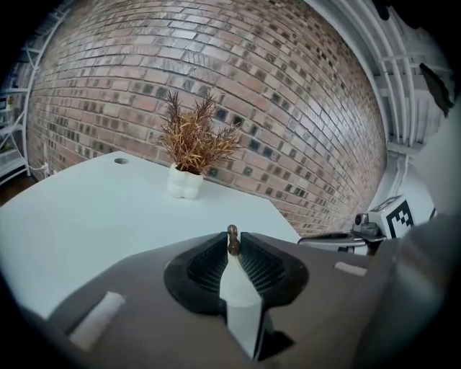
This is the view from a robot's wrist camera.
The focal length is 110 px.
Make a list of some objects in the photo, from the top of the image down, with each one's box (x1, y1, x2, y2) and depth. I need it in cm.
- dried brown plant: [160, 92, 239, 174], 21.6 cm
- white vase: [167, 163, 203, 200], 26.9 cm

